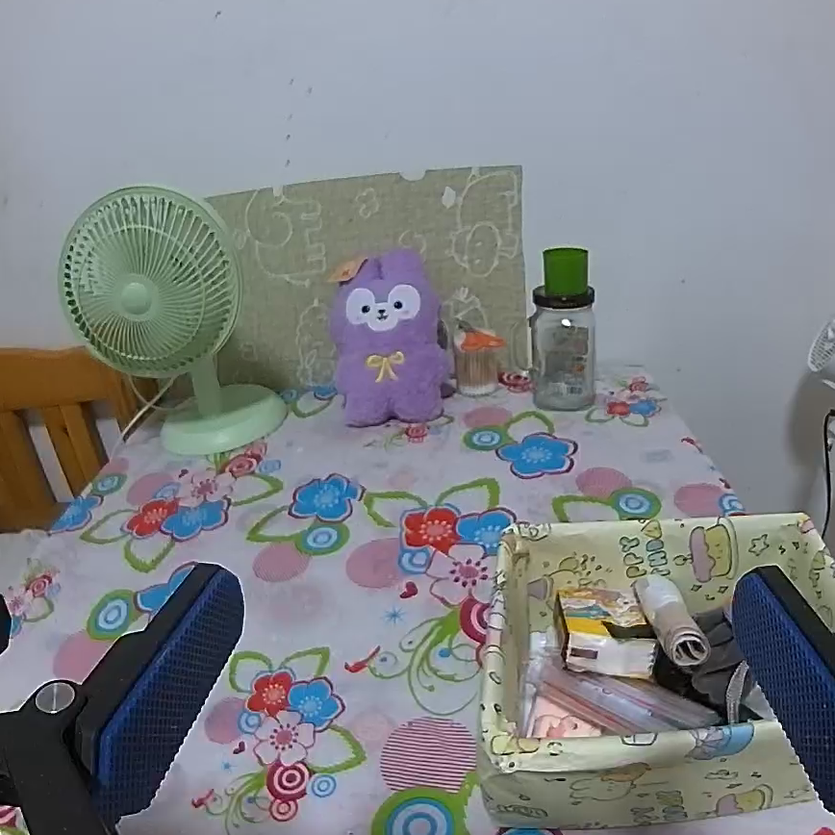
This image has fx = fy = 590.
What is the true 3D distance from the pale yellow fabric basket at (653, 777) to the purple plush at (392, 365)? Just about 53.8 centimetres.
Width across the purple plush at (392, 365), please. Looks like 12.3 centimetres.
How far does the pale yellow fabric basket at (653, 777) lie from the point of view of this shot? Maybe 21.6 centimetres.
